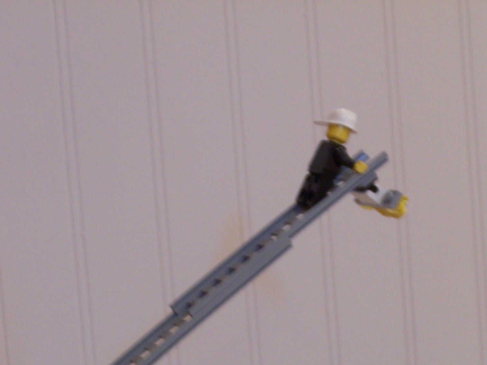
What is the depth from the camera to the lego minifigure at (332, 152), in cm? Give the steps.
Edge pixels: (334, 109), (311, 207)
Actual size across the line of sight ~ 4.2 cm
Size in pixels = sqrt((334 - 311)**2 + (207 - 109)**2) = 101 px
Focal length ~ 1760 px
Depth = focal length * actual size / size in pixels = 1760 * 4.2 / 101 = 73.2 cm
